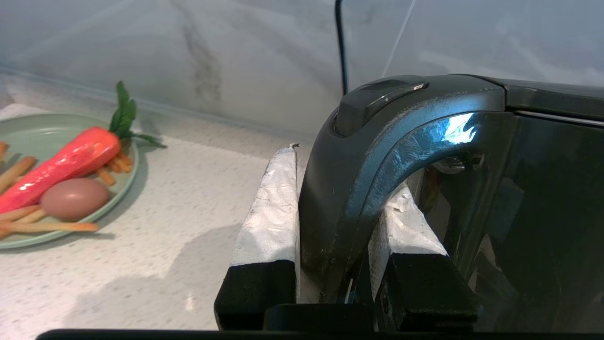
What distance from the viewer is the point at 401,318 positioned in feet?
0.23

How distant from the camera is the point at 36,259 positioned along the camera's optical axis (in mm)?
295

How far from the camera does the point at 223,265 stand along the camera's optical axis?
1.107 feet

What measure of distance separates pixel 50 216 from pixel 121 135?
0.12m

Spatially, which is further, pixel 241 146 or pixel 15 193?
pixel 241 146

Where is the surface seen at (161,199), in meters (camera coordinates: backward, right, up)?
(-0.379, -0.176, -0.032)

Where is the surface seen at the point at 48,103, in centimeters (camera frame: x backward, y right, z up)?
(-42.5, -36.0, 9.9)

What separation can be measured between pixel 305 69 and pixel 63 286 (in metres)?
0.35

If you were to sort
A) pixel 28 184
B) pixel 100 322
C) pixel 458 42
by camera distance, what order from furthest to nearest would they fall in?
pixel 458 42 → pixel 28 184 → pixel 100 322

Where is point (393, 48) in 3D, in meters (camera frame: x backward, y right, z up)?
(-0.374, 0.112, 0.154)

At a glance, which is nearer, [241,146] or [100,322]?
[100,322]

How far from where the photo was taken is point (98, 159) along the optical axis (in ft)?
1.17

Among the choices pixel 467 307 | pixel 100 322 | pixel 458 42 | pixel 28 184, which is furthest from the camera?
pixel 458 42

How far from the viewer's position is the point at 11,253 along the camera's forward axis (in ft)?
0.96

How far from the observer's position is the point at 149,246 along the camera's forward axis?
33.2 centimetres

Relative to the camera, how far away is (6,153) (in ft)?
1.17

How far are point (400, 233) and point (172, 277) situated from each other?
29.4 centimetres

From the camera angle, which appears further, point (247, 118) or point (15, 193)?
point (247, 118)

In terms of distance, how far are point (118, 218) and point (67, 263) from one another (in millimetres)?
65

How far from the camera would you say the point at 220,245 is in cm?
35.5

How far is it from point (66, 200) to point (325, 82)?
0.32 m

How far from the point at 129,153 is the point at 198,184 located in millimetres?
98

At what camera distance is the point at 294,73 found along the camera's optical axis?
395 mm
